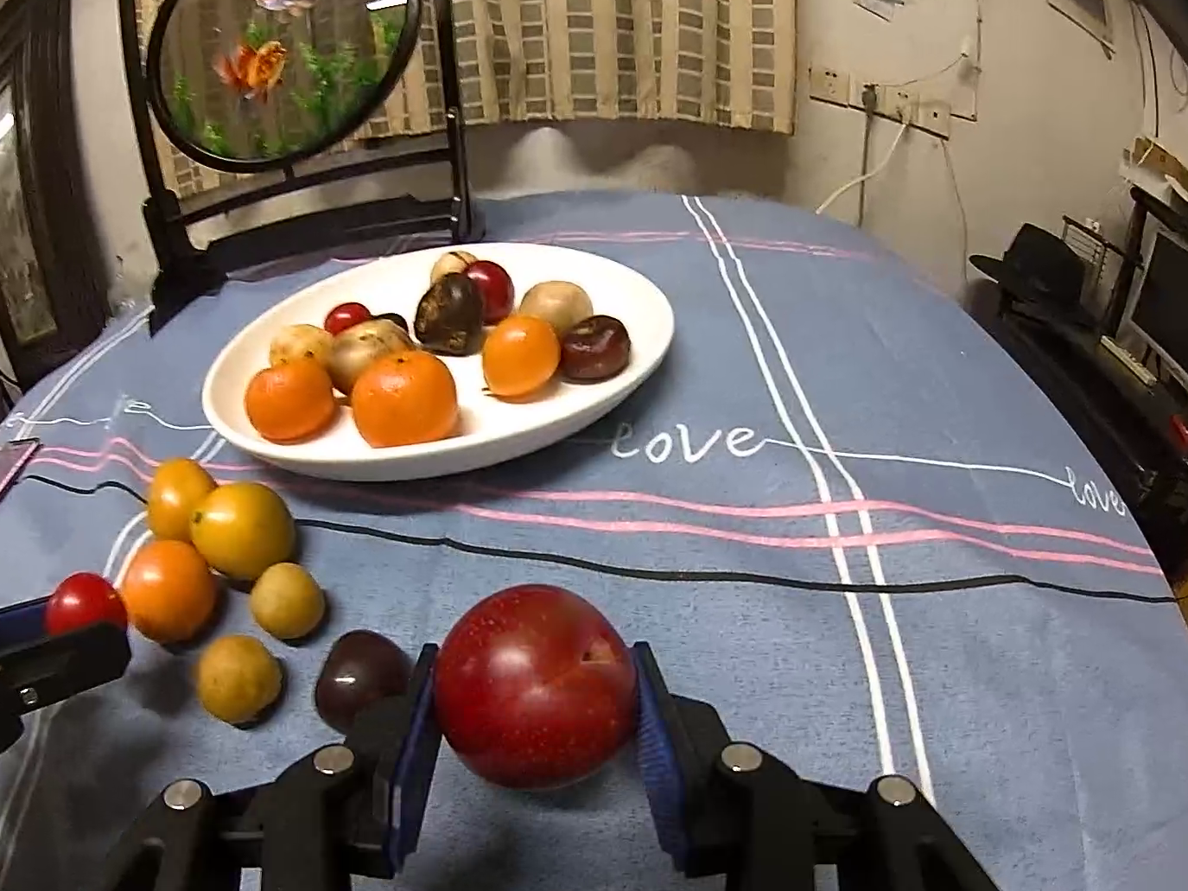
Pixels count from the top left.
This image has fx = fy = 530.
In reality, the red plum is 38mm wide.
